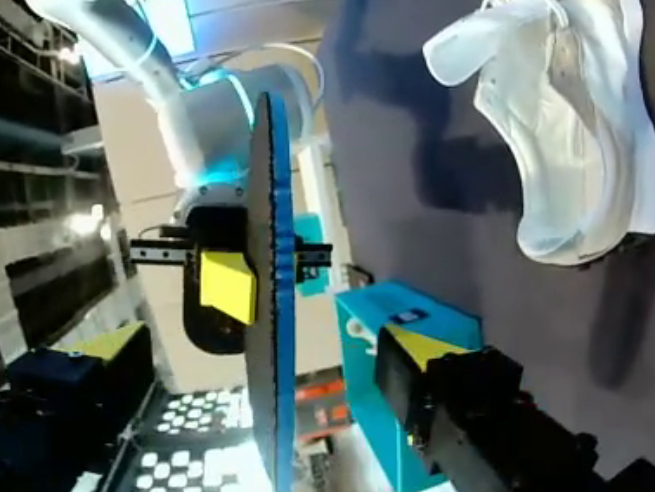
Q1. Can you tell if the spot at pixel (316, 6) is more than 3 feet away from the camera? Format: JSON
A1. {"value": true}

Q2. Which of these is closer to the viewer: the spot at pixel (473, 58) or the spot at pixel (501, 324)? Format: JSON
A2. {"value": "spot at pixel (473, 58)"}

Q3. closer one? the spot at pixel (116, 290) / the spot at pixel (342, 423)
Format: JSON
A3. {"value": "spot at pixel (342, 423)"}

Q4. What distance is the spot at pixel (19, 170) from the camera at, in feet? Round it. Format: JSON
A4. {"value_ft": 11}

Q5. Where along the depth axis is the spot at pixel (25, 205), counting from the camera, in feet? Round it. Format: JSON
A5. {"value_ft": 12}

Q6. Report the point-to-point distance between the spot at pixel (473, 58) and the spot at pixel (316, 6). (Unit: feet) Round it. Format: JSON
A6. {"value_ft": 7}

